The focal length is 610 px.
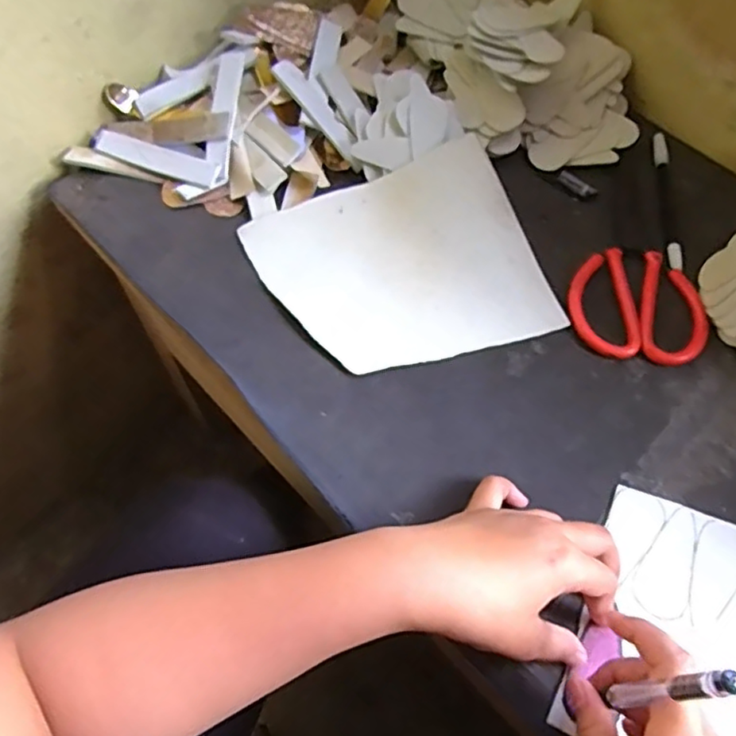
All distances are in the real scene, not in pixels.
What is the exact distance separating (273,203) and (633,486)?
0.332 m

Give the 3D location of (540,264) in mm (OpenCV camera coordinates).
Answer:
(132, -79, 464)

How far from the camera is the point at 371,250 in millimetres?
457

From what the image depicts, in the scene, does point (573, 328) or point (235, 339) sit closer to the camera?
point (235, 339)

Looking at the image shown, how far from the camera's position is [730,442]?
1.341ft

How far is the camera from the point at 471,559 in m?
0.297

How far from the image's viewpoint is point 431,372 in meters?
0.416

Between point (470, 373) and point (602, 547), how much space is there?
0.460 ft

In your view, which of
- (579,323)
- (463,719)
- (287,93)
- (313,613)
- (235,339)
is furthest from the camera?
(463,719)

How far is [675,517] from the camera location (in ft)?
1.270

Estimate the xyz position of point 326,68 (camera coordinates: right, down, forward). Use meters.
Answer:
(-0.035, -0.250, 0.509)

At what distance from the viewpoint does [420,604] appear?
284mm

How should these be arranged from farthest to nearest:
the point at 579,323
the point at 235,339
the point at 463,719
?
the point at 463,719
the point at 579,323
the point at 235,339

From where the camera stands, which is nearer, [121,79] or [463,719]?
[121,79]

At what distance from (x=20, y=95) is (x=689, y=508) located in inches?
21.33

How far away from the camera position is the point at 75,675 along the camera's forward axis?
280mm

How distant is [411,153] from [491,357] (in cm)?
18.0

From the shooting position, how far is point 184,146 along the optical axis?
48.6 cm

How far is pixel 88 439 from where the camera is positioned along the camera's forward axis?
2.629 feet

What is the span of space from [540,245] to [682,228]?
0.119 m

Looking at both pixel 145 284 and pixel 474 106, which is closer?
pixel 145 284

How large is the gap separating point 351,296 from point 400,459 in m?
0.124

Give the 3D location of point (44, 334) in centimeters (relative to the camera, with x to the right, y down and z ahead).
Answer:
(-32.5, -3.4, 61.1)
